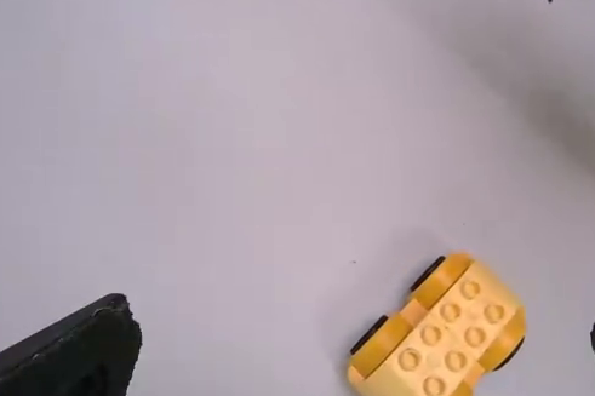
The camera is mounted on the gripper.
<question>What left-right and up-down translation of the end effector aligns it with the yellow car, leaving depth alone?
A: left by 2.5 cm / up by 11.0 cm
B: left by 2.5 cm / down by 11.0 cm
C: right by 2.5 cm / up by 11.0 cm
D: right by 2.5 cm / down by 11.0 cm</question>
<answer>D</answer>
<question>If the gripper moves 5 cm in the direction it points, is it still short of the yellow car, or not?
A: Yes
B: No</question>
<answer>A</answer>
